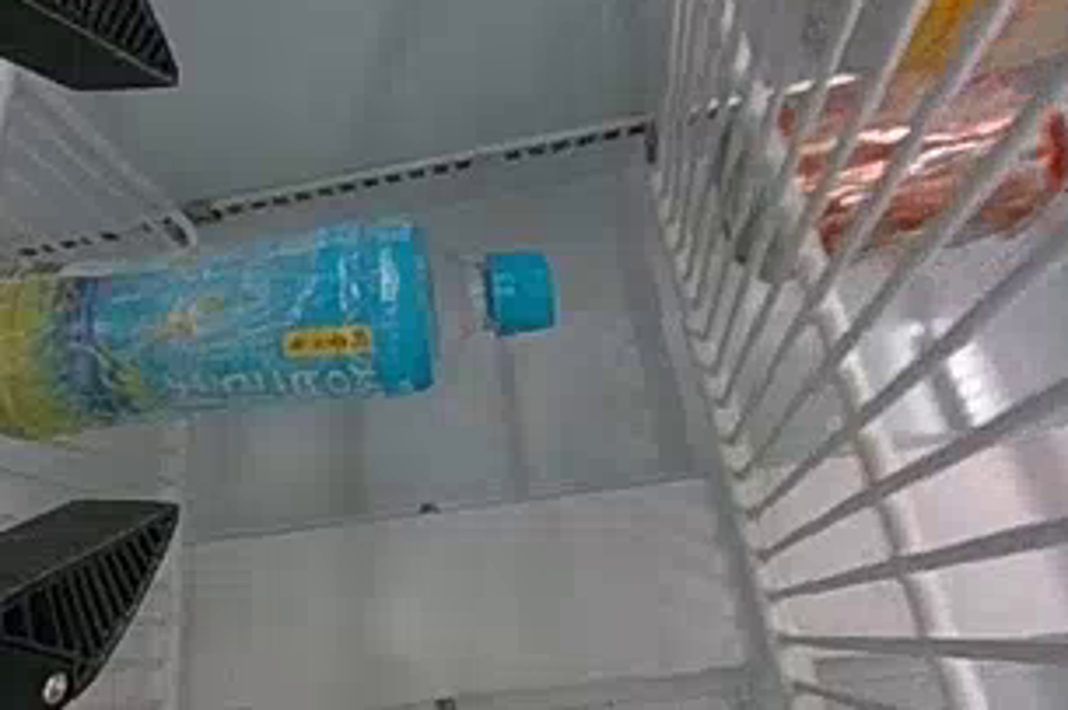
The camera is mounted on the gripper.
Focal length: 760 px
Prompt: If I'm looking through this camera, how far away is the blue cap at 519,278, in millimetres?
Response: roughly 262 millimetres

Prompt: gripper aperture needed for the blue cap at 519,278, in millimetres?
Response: roughly 23 millimetres

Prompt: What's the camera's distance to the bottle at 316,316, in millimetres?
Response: roughly 246 millimetres

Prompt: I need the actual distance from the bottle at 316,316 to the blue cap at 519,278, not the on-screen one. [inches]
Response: roughly 3 inches

